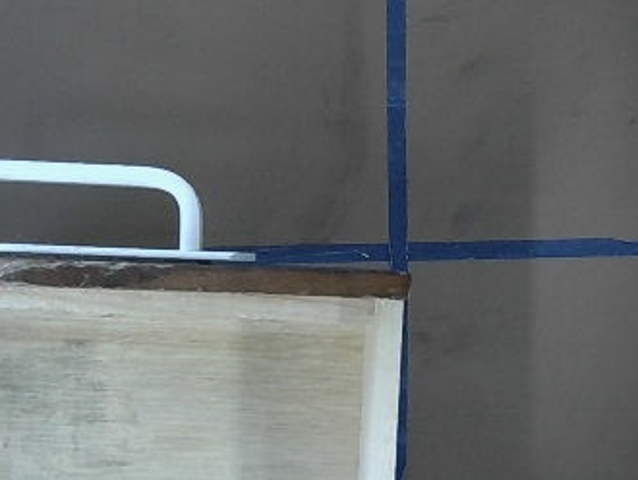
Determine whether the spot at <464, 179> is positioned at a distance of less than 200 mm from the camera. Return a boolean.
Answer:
False
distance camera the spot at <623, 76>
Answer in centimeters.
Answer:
46.8 cm.
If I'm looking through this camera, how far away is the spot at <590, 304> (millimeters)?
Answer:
482 mm.
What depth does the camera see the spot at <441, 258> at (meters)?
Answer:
0.478 m.
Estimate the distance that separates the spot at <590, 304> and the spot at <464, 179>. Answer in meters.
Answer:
0.098 m.
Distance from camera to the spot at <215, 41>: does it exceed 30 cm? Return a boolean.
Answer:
True
